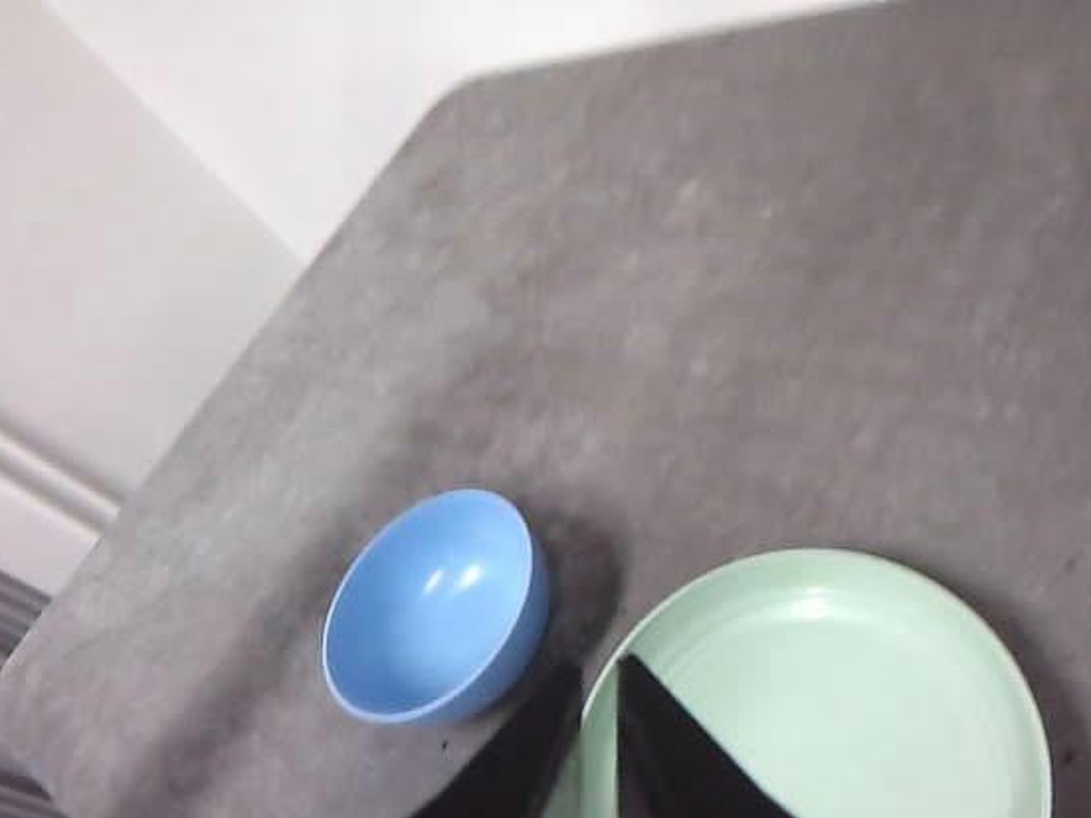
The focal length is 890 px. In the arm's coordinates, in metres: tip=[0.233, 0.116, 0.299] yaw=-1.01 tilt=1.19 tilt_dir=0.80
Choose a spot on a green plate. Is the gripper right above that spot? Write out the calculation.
Green plate: pixel (872, 704)
Spot straight below the gripper: below the picture
Gap right in the picture ~ -0.016 m
Gap up in the picture ~ 0.127 m
Picture right, in the arm's axes = (cos(yaw), sin(yaw)) = (cos(-1.01), sin(-1.01)) = (0.532, -0.847)
Picture up, in the arm's axes = (-sin(yaw), cos(yaw)) = (0.847, 0.532)
Move = gap right * picture right + gap up * picture up = -0.016 * (0.532, -0.847) + 0.127 * (0.847, 0.532) = (0.099, 0.081) m
Goal = tip + move = (0.233, 0.116) + (0.099, 0.081) = (0.332, 0.197) m
Distance to move = sqrt(0.099**2 + 0.081**2) = 0.128 m
Lined up (within 0.02 m)? 0.128 >= 0.02, so no
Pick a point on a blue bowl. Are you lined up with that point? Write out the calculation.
Blue bowl: pixel (436, 618)
Spot straight below the gripper: below the picture
Gap right in the picture ~ -0.252 m
Gap up in the picture ~ 0.238 m
Picture right, in the arm's axes = (cos(yaw), sin(yaw)) = (cos(-1.01), sin(-1.01)) = (0.532, -0.847)
Picture up, in the arm's axes = (-sin(yaw), cos(yaw)) = (0.847, 0.532)
Move = gap right * picture right + gap up * picture up = -0.252 * (0.532, -0.847) + 0.238 * (0.847, 0.532) = (0.068, 0.340) m
Goal = tip + move = (0.233, 0.116) + (0.068, 0.340) = (0.301, 0.456) m
Distance to move = sqrt(0.068**2 + 0.340**2) = 0.347 m
Lined up (within 0.02 m)? 0.347 >= 0.02, so no
